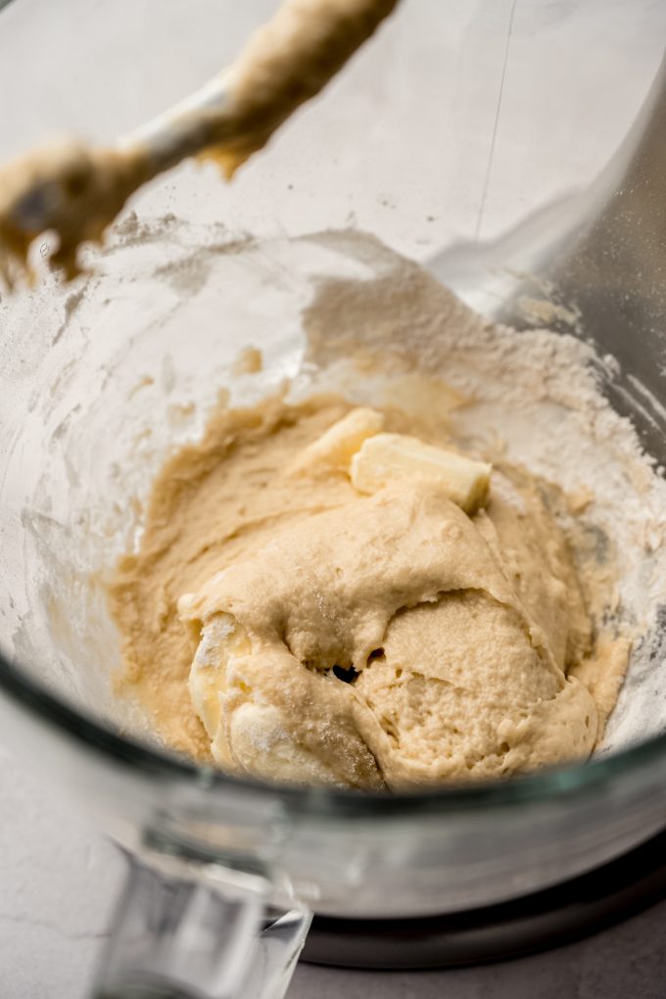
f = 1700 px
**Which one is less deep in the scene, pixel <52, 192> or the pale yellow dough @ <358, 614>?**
pixel <52, 192>

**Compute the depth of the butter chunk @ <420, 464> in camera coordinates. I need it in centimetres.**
50.1 centimetres

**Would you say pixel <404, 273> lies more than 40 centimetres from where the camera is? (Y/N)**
Y

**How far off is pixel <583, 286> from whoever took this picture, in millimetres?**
540 millimetres

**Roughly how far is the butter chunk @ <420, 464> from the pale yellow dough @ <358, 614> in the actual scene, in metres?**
0.056 metres

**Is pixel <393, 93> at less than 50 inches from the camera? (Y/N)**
Y

